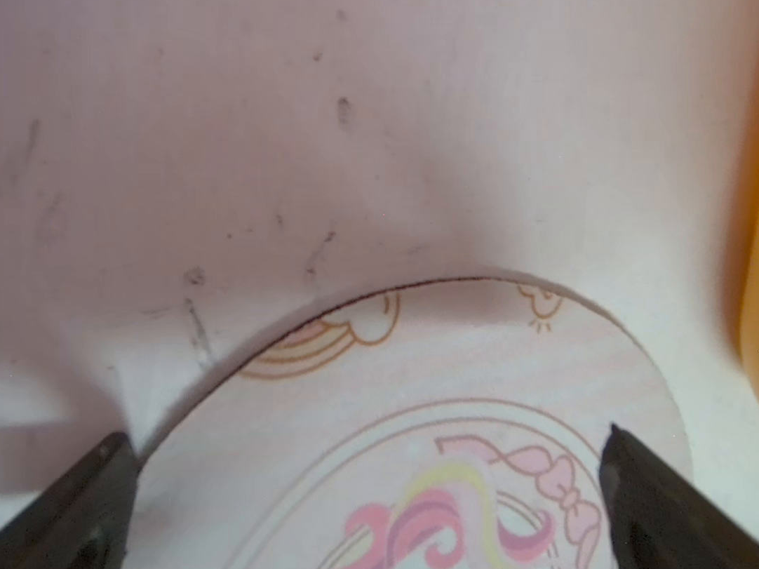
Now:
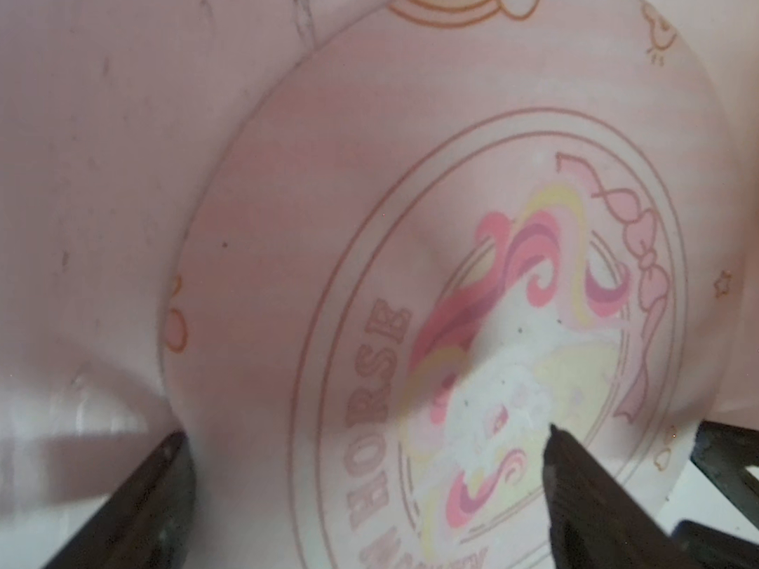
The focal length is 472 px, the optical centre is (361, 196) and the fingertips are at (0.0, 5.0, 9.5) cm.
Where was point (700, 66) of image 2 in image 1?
[600, 310]
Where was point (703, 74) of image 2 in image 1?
[604, 316]
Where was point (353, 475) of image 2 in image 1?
out of view
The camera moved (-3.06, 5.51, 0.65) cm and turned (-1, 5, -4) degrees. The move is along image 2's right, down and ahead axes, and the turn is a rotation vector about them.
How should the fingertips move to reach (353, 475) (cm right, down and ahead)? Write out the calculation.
Same point in image 1: out of view, so can't triangulate
Estimated depth ~ 10.7 cm
Right of the camera ~ -0.2 cm
Down from the camera ~ 5.9 cm
Offset = (right, down, depth) - fingertips = (-0.2, 5.9, 10.7) - (0.0, 5.0, 9.5) = (-0.2, 0.9, 1.2) cm
Between the fingers? maybe
